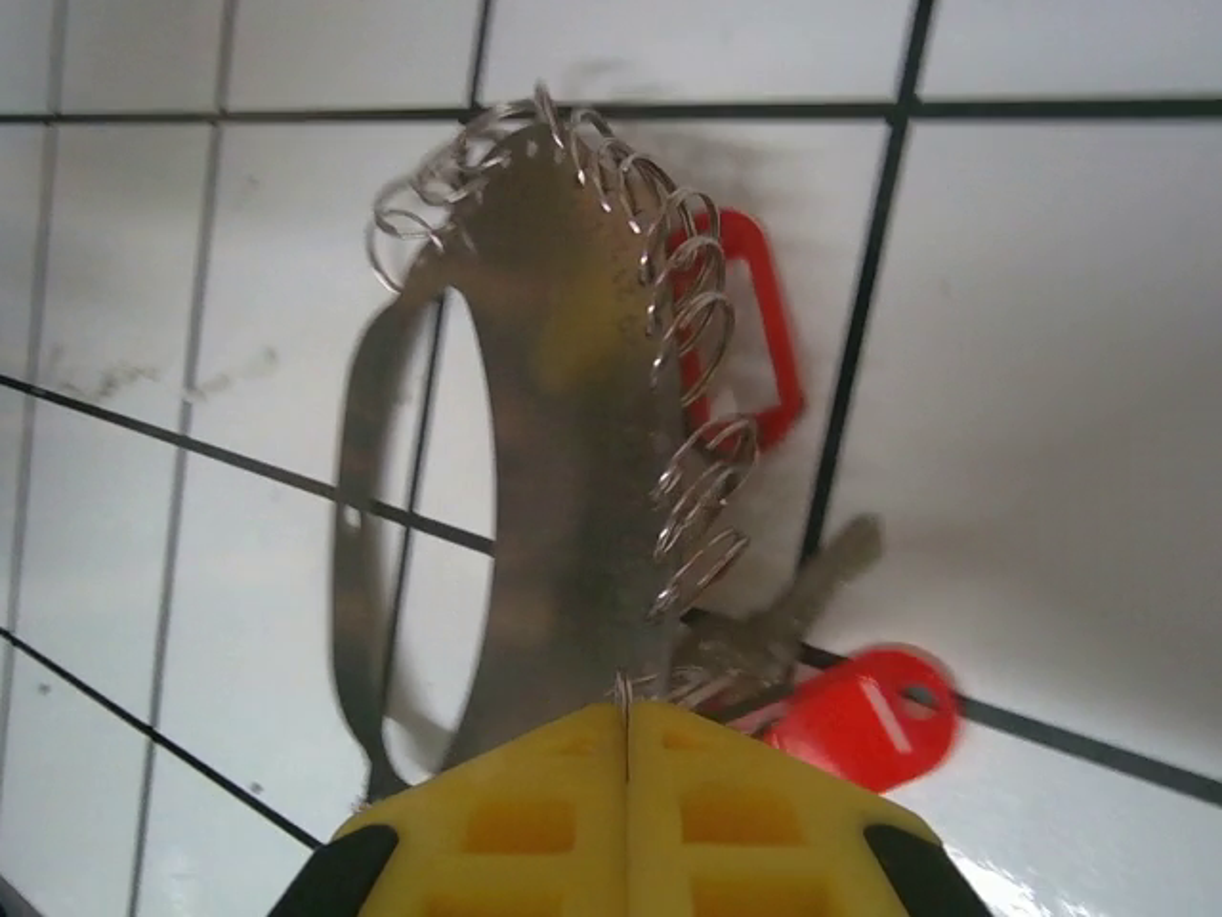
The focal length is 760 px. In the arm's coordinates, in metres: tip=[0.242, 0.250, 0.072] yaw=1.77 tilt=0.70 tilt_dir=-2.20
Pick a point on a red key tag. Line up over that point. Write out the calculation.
Red key tag: pixel (871, 721)
Where the gripper would land: (779, 653)
Error right in the picture ~ 0.017 m
Error up in the picture ~ -0.011 m
Picture right, in the arm's axes = (cos(yaw), sin(yaw)) = (cos(1.77), sin(1.77)) = (-0.198, 0.980)
Picture up, in the arm's axes = (-sin(yaw), cos(yaw)) = (-0.980, -0.198)
Move = error right * picture right + error up * picture up = 0.017 * (-0.198, 0.980) + (-0.011) * (-0.980, -0.198) = (0.007, 0.019) m
Target = tip + move = (0.242, 0.250) + (0.007, 0.019) = (0.249, 0.269) m
Length of the move = sqrt(0.007**2 + 0.019**2) = 0.02025 m
Lined up before the move (within 0.02 m)? 0.02025 >= 0.02, so no
